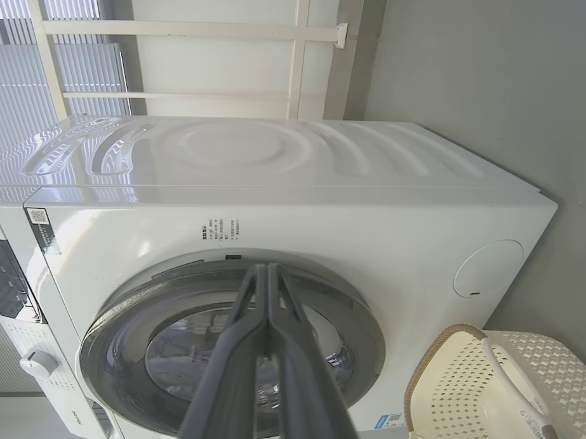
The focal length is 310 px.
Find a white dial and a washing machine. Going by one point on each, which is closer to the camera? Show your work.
White dial: pixel (38, 363), depth ≈ 47.9 cm
Washing machine: pixel (296, 186), depth ≈ 38.3 cm
Comparison: 38.3 < 47.9
Closer: washing machine
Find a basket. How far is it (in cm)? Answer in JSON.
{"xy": [517, 388], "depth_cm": 32.0}
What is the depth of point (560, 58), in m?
0.38
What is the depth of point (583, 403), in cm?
30.1
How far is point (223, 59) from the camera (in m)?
0.93
